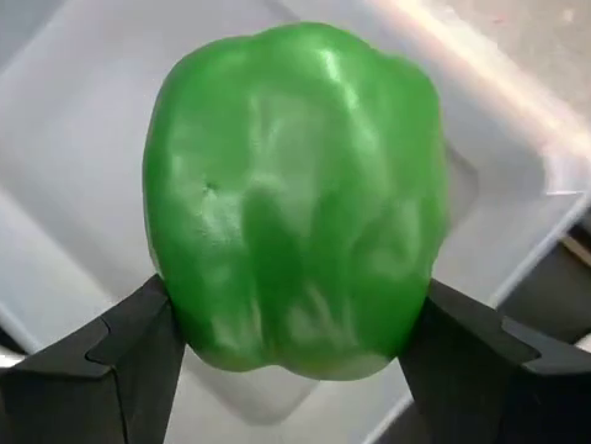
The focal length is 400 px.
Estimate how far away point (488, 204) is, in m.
0.182
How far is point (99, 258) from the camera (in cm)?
21.2
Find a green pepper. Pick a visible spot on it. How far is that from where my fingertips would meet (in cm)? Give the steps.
Where the fingertips would meet: at (298, 290), depth: about 10.9 cm
Green pepper: at (294, 178), depth: about 7.5 cm
Forward = object depth - fingertip depth = 7.5 - 10.9 = -3.4 cm
Right of the fingertips: about -0.4 cm
Down from the fingertips: about -2.7 cm
Straight-line distance = sqrt(forward^2 + right^2 + down^2) = sqrt((-3.4)^2 + (-0.4)^2 + (-2.7)^2) = 4.4 cm
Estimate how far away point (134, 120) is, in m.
0.215
